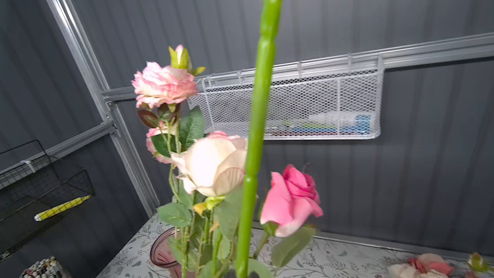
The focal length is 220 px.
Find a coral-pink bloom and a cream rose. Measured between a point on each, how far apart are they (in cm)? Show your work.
Coral-pink bloom: at (292, 200), depth ≈ 18.5 cm
Cream rose: at (210, 165), depth ≈ 18.6 cm
Offset in the image plane ≈ 7.3 cm
Depth offset = 18.6 - 18.5 = 0.1 cm
Total distance = √(offset in the image plane² + depth offset²) = √(7.3² + 0.1²) = 7.3 cm
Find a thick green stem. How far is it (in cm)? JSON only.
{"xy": [250, 182], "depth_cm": 7.6}
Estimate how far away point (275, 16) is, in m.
0.062
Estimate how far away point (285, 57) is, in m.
0.511
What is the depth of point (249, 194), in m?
0.079
